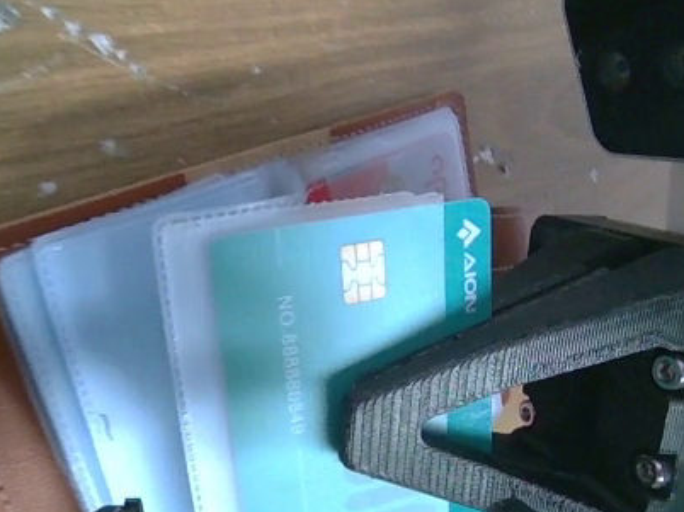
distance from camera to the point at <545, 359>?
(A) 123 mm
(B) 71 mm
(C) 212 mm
(A)
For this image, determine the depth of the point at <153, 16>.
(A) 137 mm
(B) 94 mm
(A)
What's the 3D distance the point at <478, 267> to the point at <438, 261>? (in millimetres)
9 mm
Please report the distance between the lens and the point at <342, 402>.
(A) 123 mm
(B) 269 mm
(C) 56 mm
(A)
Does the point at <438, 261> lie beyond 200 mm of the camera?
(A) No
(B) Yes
(A)
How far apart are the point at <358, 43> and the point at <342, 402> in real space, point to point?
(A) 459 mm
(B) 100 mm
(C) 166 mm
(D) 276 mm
(B)
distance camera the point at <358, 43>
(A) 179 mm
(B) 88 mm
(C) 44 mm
(A)
